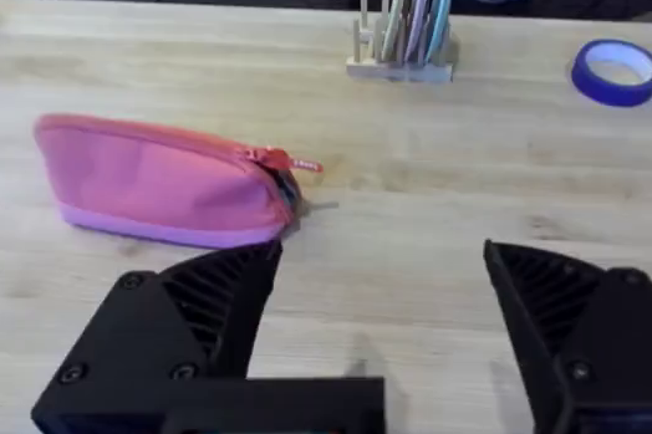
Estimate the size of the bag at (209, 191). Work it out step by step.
Physical size ≈ 22.3 cm
Opposite edges: (45, 164), (298, 206)
Size in the image = √((298 − 45)² + (206 − 164)²) = 256 px
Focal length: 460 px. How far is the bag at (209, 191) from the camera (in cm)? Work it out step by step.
Depth = focal length × physical size / size in the image = 460 × 22.3 / 256 = 40.1 cm
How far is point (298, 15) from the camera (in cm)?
62.9
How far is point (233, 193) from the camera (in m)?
0.38
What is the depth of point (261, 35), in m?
0.60
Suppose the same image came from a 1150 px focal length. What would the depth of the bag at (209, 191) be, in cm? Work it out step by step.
Depth = focal length × physical size / size in the image = 1150 × 22.3 / 256 = 100.2 cm
